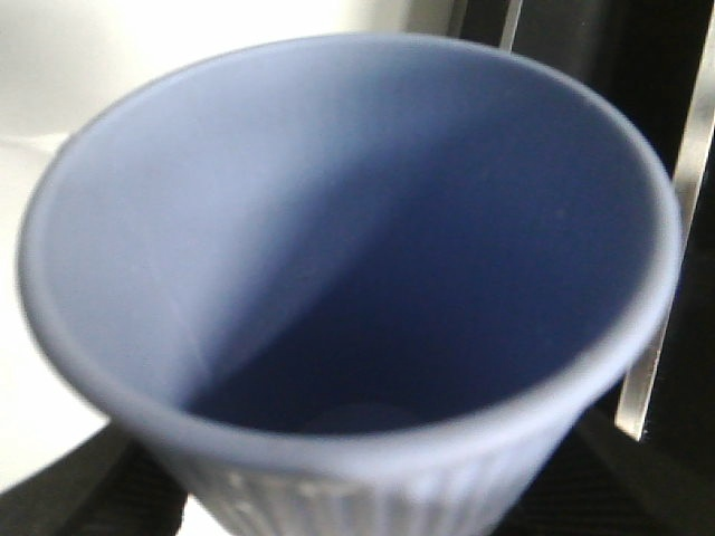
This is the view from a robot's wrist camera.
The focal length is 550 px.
Work out how far pixel [523, 145] is from pixel [607, 56]. Answer in centimetres. Leave out the unit.
25.3
Quick one: depth of pixel [575, 93]? Answer in centimetres. Leave out the unit.
9.1
i need the depth for pixel [559, 120]
Answer in centimetres. Leave out the unit.
9.5
I'd like the distance from the camera to pixel [523, 145]. Answer in centimetres. Leave out the unit.
10.5
Which is the closer of the two, pixel [607, 56] or pixel [232, 217]?
pixel [232, 217]
